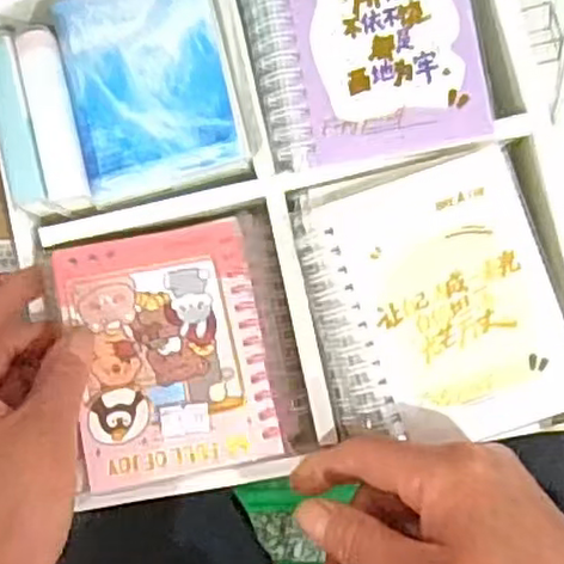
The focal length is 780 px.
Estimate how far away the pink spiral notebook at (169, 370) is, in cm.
35.8
